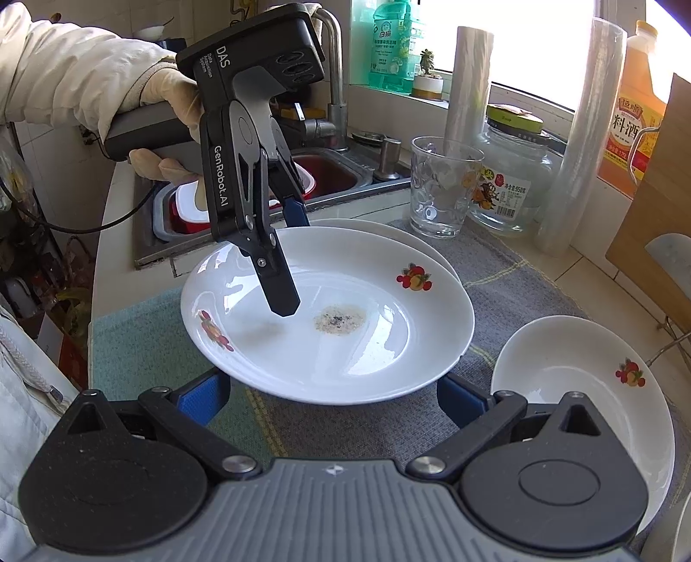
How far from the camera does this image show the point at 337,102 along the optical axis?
1.681 ft

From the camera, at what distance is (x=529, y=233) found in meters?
0.362

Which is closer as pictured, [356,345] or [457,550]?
[457,550]

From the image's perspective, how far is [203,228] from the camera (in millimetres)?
375

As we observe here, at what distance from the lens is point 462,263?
310mm

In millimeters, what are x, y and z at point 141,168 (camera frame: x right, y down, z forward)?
(-146, -97, 198)

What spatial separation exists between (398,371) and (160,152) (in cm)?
22.3

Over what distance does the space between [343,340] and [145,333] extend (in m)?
0.180

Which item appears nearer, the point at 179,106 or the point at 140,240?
the point at 179,106

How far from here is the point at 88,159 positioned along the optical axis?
3.867 ft

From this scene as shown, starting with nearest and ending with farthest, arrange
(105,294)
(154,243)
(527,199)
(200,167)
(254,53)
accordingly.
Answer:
(254,53) → (200,167) → (105,294) → (527,199) → (154,243)

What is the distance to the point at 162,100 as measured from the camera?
180 millimetres

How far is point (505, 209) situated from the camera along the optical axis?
336 millimetres

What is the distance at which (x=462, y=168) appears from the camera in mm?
276

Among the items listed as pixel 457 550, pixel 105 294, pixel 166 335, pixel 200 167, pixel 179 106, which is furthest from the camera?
pixel 105 294

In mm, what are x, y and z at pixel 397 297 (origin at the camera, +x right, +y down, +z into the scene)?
(38, 1, 188)

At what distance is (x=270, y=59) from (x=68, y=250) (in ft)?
6.205

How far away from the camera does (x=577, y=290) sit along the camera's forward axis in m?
0.288

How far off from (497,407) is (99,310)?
333 mm

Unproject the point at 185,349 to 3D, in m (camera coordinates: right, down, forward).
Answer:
(-0.114, 0.041, 0.226)

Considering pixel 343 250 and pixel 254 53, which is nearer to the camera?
pixel 254 53

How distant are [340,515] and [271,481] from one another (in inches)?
0.57

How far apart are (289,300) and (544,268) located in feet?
1.004
